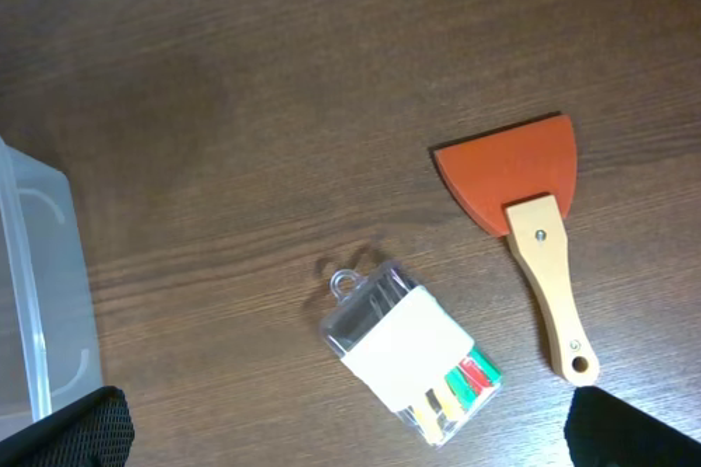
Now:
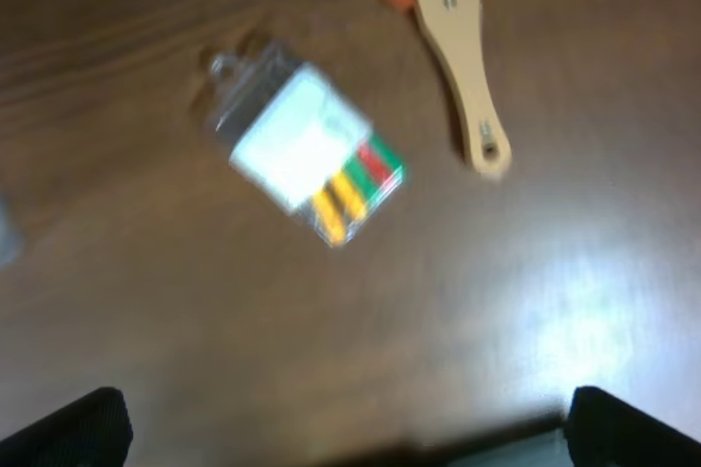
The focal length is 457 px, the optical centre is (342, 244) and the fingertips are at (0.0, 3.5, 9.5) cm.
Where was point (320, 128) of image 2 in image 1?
[427, 342]
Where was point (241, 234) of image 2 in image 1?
[339, 431]
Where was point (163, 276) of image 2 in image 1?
out of view
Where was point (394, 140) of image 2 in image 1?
[488, 347]
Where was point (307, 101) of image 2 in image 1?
[418, 317]
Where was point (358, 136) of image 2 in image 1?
[461, 350]
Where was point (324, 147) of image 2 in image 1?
[430, 360]
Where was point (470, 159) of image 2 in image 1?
[560, 369]
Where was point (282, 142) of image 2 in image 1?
[392, 352]
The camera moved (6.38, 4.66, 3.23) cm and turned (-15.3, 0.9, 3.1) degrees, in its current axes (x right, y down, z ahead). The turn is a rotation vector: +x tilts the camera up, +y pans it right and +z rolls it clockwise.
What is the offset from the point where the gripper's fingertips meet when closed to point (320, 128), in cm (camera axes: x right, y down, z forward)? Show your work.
In image 1: (427, 342)
Lens distortion: small
Without the rotation = (427, 342) rotated by (15.3, -0.9, -3.1) degrees = (420, 214)
Shift in x = 420 - 320 = 100 px
Pixels from centre = 420 - 342 = 78 px
Depth = (focal length × move right - pixels from centre × move ahead) / shift = (457 × 6.38 - 78 × 3.23) / 100 = (2915.66 - 251.94) / 100 = 2663.72 / 100 = 26.6 cm
Right of the camera = (x - centre x) × depth / focal length = (320 - 342) × 26.6 / 457 = -1.3 cm
Down from the camera = (y - centre y) × depth / focal length = (128 - 244) × 26.6 / 457 = -6.8 cm
From the fingertips = (right, down, depth) - fingertips = (-1.3, -6.8, 26.6) - (0.0, 3.5, 9.5) = (-1.3, -10.3, 17.1) cm
Between the fingers? no
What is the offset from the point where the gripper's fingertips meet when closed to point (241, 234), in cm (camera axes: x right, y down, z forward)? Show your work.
In image 1: (339, 431)
Lens distortion: small
Without the rotation = (339, 431) rotated by (15.3, -0.9, -3.1) degrees = (338, 300)
Shift in x = 338 - 241 = 97 px
Pixels from centre = 338 - 342 = -4 px
Depth = (focal length × move right - pixels from centre × move ahead) / shift = (457 × 6.38 - (-4) × 3.23) / 97 = (2915.66 - (-12.92)) / 97 = 2928.58 / 97 = 30.2 cm
Right of the camera = (x - centre x) × depth / focal length = (241 - 342) × 30.2 / 457 = -6.7 cm
Down from the camera = (y - centre y) × depth / focal length = (234 - 244) × 30.2 / 457 = -0.7 cm
From the fingertips = (right, down, depth) - fingertips = (-6.7, -0.7, 30.2) - (0.0, 3.5, 9.5) = (-6.7, -4.2, 20.7) cm
Between the fingers? no
